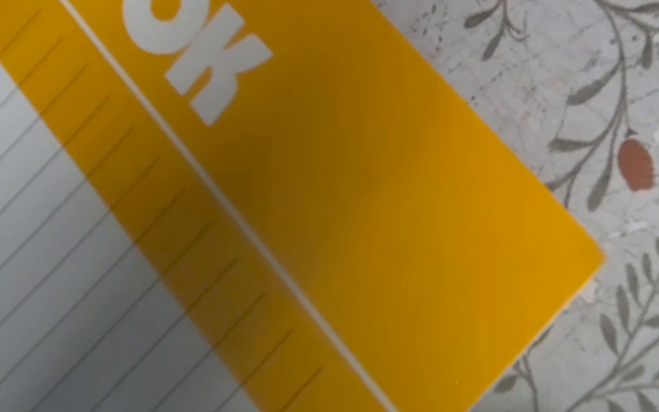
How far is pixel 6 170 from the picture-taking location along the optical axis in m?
0.153

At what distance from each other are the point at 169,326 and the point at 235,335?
14 millimetres

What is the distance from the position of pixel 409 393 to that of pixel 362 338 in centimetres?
1.3

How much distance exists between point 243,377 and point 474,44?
81 millimetres

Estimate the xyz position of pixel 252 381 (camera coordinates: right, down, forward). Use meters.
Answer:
(-0.013, 0.032, 0.124)

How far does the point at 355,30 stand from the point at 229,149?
0.118ft

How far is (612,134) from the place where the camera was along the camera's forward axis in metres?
0.110

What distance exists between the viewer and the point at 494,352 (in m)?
0.110

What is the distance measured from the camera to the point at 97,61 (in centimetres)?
15.0

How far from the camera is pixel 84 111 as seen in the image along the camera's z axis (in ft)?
0.488

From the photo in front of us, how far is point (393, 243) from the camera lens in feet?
0.384

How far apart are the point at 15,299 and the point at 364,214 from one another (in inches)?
3.02

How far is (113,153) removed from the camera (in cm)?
14.4

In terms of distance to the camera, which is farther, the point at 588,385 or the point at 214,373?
the point at 214,373

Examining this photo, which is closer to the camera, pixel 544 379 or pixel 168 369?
pixel 544 379

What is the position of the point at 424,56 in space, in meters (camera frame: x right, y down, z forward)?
(0.022, -0.032, 0.128)

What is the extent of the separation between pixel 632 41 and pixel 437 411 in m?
0.083

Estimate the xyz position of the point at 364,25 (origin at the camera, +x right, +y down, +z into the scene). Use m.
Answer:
(0.009, -0.038, 0.129)

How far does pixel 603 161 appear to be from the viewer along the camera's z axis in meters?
0.110

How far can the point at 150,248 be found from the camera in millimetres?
137

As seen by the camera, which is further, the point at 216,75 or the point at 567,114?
the point at 216,75
